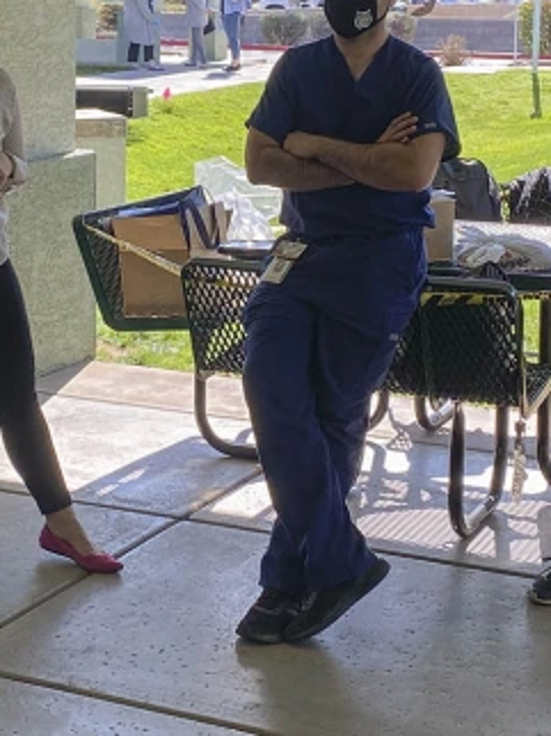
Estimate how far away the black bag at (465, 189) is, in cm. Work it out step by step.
Edges: (433, 186), (498, 187)
Real size ≈ 28.0 cm
Size in pixels = sqrt((498 - 433)^2 + (187 - 186)^2) = 65 px
Focal length ≈ 1670 px
Distance = focal length * real size / size in pixels = 1670 * 28.0 / 65 = 719.4 cm
